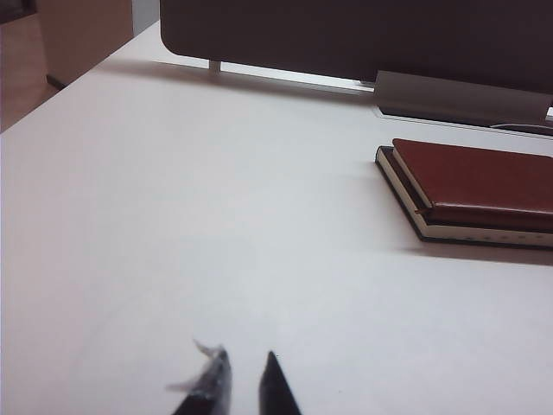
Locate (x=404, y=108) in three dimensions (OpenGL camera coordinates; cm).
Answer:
(23.1, 19.1, -75.1)

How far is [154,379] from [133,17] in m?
2.056

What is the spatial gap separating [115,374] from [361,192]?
31.6 cm

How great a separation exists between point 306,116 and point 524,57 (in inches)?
18.59

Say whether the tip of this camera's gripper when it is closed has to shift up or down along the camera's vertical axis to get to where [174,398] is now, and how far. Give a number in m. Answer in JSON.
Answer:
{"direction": "down", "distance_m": 0.070}

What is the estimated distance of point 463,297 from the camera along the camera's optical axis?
1.082 feet

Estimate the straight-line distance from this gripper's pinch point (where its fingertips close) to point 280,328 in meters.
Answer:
0.186

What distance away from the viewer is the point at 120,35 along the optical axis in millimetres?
2006

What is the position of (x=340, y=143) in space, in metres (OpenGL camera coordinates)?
(0.081, 0.095, -0.570)

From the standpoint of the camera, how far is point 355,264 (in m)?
0.345

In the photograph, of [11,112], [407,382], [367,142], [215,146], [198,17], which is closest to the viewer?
[407,382]

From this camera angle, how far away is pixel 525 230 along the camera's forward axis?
39.2 cm

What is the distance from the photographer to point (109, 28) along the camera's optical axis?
2029mm

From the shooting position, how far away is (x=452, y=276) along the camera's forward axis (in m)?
0.351

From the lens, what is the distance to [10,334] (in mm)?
242

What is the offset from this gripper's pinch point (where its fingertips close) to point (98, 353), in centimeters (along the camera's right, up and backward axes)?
(-10.4, -5.0, -14.6)

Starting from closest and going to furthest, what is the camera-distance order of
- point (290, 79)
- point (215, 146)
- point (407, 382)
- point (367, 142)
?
point (407, 382)
point (215, 146)
point (367, 142)
point (290, 79)

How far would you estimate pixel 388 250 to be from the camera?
369 mm

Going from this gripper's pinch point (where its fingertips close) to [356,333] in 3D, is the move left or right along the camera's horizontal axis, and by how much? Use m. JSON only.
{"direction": "right", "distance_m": 0.061}

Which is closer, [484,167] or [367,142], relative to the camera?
[484,167]

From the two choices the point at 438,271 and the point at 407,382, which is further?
the point at 438,271

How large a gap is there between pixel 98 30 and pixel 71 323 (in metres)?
2.257

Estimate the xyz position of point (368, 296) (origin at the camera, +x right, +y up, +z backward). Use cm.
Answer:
(6.8, -7.1, -31.4)

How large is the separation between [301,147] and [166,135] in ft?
0.588

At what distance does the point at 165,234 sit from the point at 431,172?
10.97 inches

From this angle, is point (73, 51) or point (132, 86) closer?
point (132, 86)

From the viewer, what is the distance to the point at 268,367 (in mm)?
249
